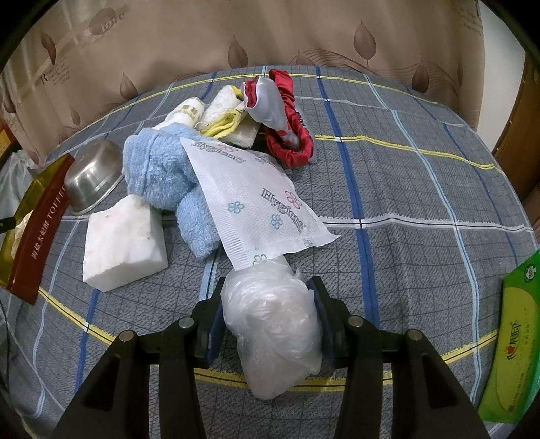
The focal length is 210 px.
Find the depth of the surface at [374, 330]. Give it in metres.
0.067
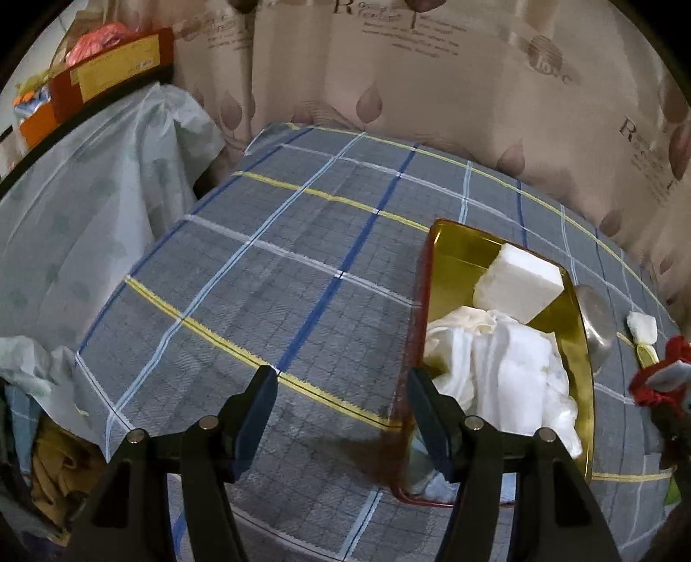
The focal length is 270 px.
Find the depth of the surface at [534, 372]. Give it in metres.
0.134
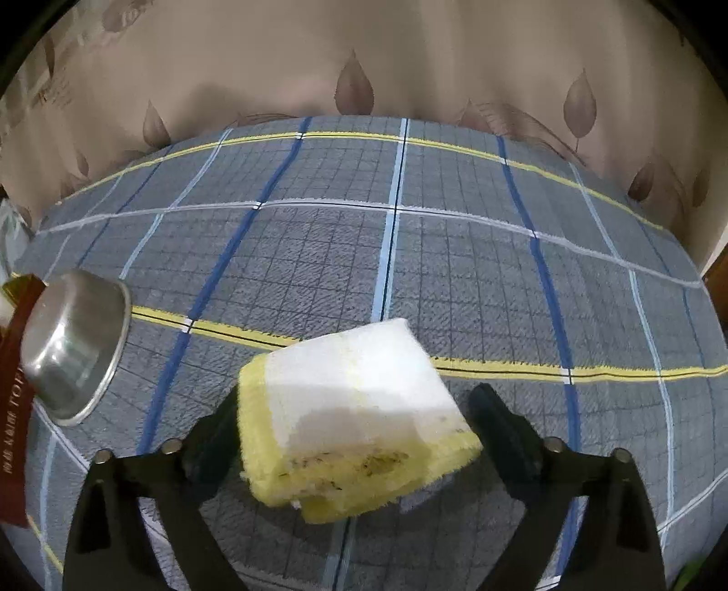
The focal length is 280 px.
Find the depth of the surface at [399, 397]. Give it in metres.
0.087
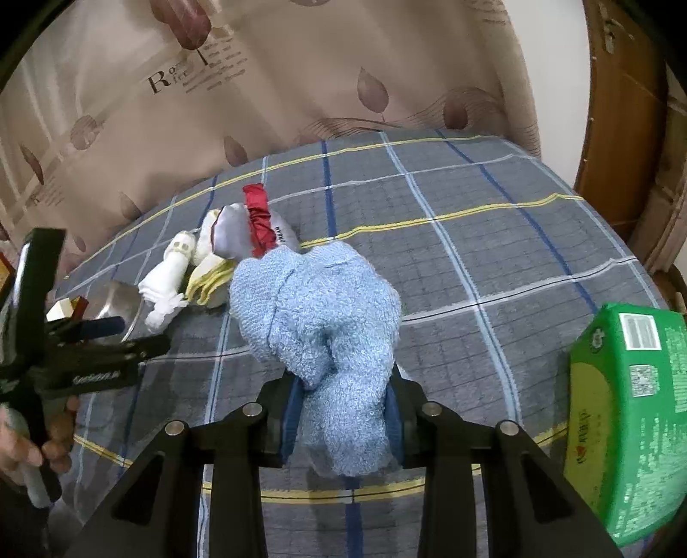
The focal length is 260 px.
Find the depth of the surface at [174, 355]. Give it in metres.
0.207
